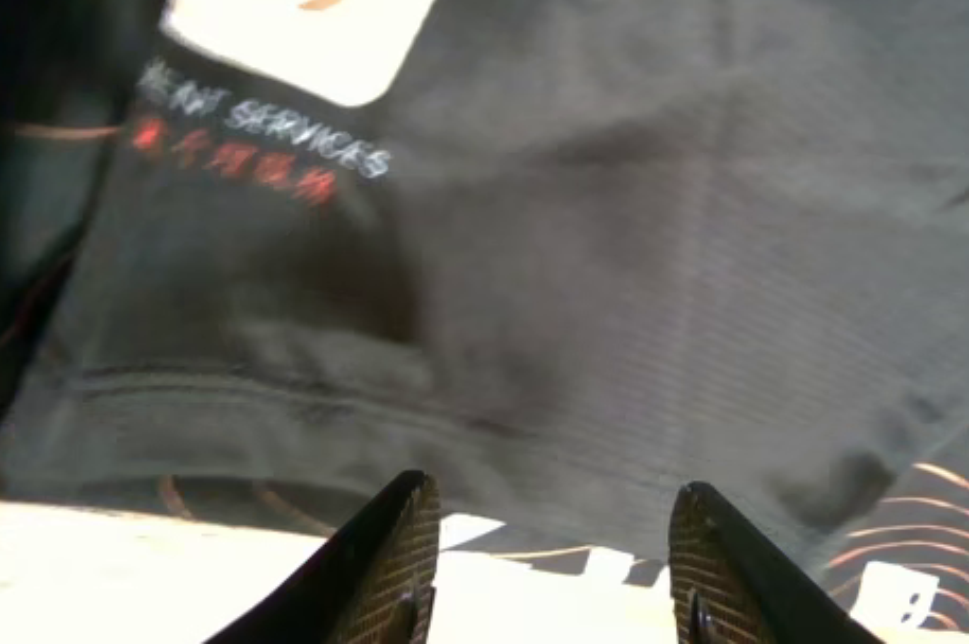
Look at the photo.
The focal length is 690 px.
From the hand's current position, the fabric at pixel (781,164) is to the right.
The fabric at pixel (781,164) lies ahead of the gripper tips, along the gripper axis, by 0.050 m.
